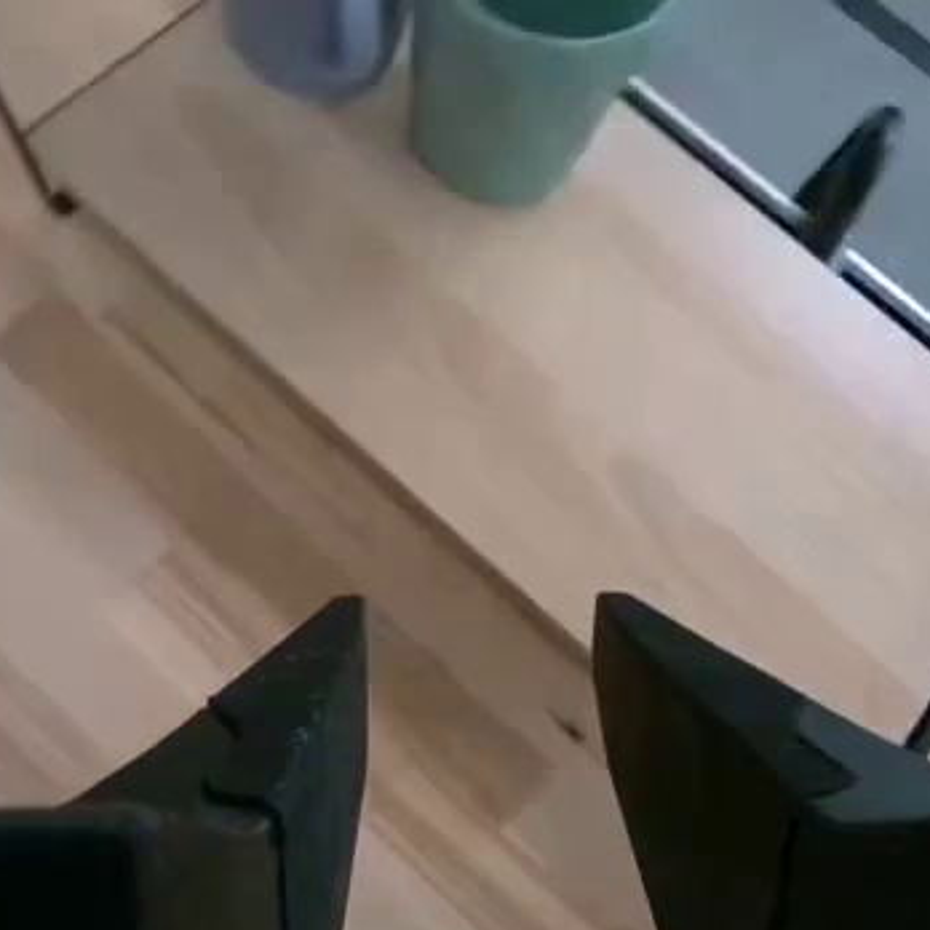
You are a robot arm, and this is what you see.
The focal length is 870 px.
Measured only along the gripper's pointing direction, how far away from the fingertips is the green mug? about 203 millimetres
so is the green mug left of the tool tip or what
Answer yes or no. no
